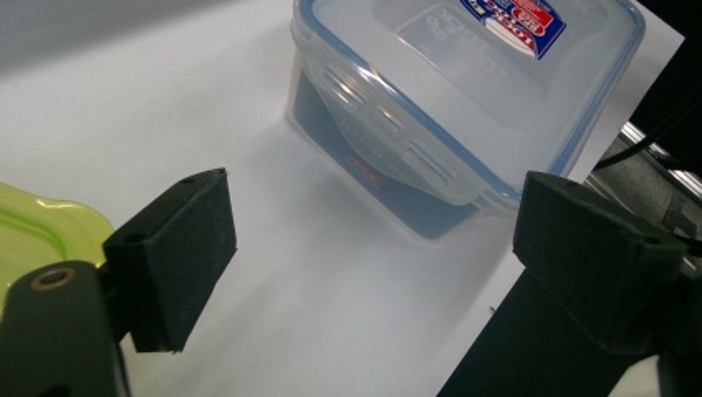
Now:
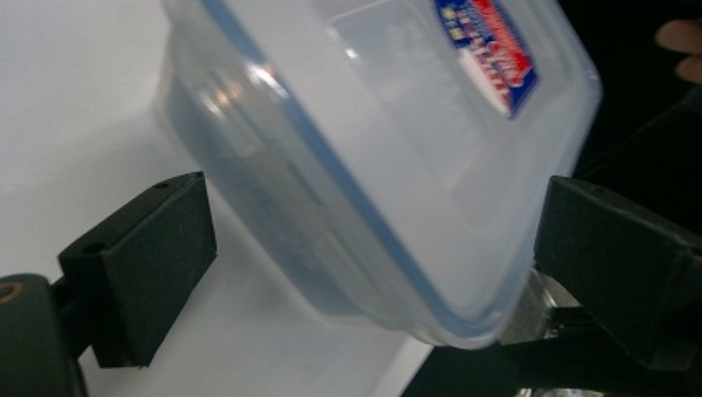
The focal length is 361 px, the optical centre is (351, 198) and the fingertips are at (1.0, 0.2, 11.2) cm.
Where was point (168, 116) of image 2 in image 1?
[295, 116]
